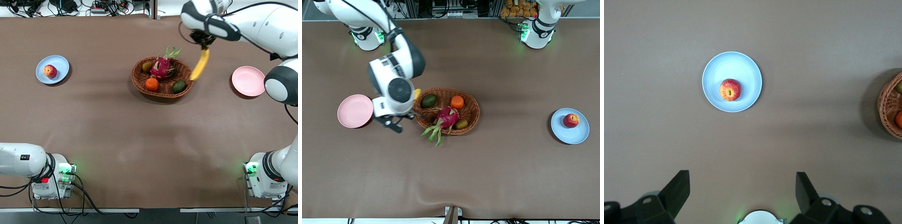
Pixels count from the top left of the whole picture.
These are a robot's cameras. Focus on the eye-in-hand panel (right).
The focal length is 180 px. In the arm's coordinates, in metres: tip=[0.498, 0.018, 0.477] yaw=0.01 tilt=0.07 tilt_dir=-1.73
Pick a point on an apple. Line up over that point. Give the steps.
Apple: at (730, 89)
Spot straight below the gripper: (753, 110)
Error right in the picture: about -0.070 m
Error up in the picture: about 0.074 m
Picture right, in the arm's axes = (cos(yaw), sin(yaw)) = (cos(0.01), sin(0.01)) = (1.000, 0.010)
Picture up, in the arm's axes = (-sin(yaw), cos(yaw)) = (-0.010, 1.000)
Move = error right * picture right + error up * picture up = -0.070 * (1.000, 0.010) + 0.074 * (-0.010, 1.000) = (-0.071, 0.073) m
Goal = tip + move = (0.498, 0.018) + (-0.071, 0.073) = (0.427, 0.091) m
Length of the move = sqrt((-0.071)^2 + 0.073^2) = 0.102 m
Lined up already (within 0.02 m)? 0.102 >= 0.02, so no
